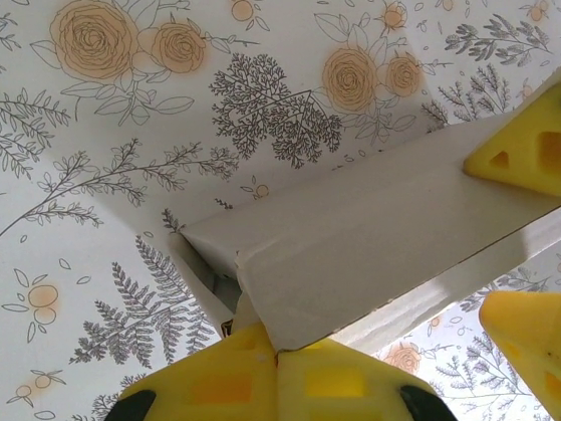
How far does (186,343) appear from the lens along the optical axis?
0.22 m

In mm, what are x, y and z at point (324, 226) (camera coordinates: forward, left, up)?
(100, -11, -4)

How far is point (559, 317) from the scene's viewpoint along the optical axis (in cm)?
12.3

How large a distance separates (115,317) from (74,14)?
154 millimetres

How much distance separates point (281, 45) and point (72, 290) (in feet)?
0.58

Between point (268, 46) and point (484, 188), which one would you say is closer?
point (484, 188)

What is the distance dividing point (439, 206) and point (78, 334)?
7.24 inches

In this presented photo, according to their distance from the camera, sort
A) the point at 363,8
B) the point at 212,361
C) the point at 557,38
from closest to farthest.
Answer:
1. the point at 212,361
2. the point at 363,8
3. the point at 557,38

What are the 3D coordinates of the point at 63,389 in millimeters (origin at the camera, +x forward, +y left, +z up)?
(197, 111, -91)

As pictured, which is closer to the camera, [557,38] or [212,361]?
[212,361]

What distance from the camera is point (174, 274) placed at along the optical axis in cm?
21.4

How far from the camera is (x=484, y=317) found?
0.13 m

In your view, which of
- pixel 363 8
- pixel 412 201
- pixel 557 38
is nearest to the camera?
pixel 412 201

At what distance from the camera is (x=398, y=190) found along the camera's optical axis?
0.359 feet

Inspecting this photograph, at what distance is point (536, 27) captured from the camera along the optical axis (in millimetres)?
305

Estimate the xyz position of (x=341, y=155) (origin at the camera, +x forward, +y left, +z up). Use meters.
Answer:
(0.248, -0.039, 0.035)

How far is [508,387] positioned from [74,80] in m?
0.38

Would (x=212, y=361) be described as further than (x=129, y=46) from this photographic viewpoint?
No

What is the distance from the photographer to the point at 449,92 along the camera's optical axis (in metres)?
0.28

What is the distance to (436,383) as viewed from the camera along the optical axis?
29.4 cm

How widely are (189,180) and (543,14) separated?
0.31 metres

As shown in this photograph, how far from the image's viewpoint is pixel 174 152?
0.21 m

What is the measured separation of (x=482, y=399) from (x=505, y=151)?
0.29 metres
